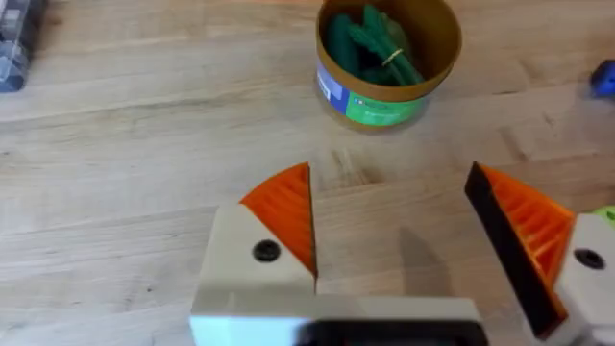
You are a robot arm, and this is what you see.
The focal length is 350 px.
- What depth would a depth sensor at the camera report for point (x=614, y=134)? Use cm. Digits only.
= 30.1
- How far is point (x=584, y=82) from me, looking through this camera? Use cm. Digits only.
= 32.4
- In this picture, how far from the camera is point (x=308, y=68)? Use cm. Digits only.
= 31.7
